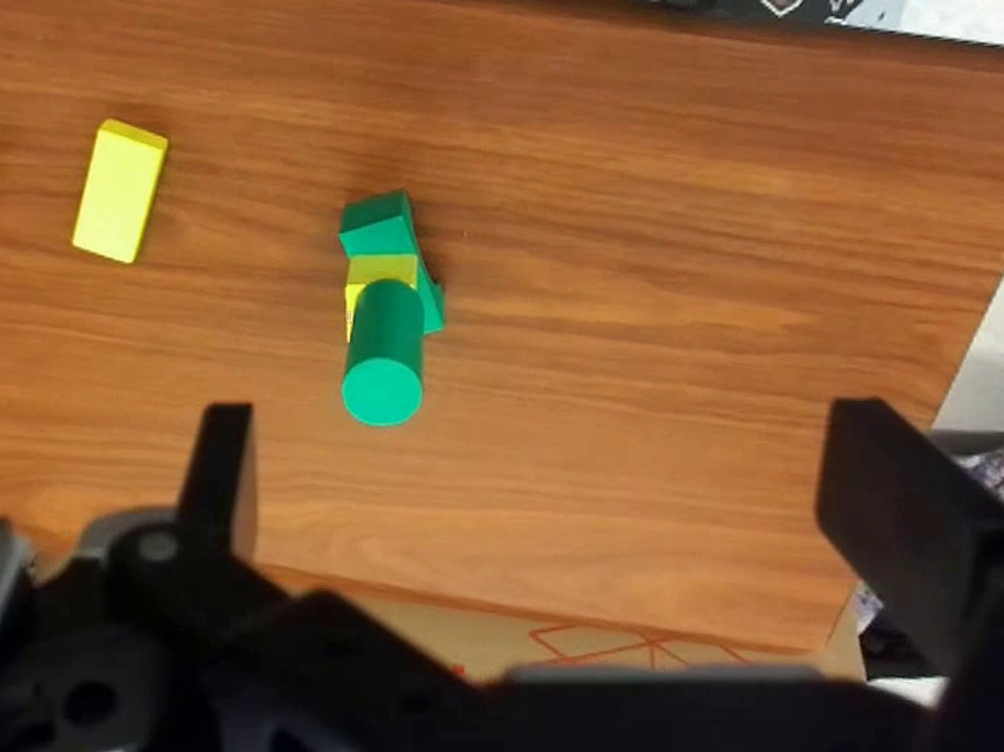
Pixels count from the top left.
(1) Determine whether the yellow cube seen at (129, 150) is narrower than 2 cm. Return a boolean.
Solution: False
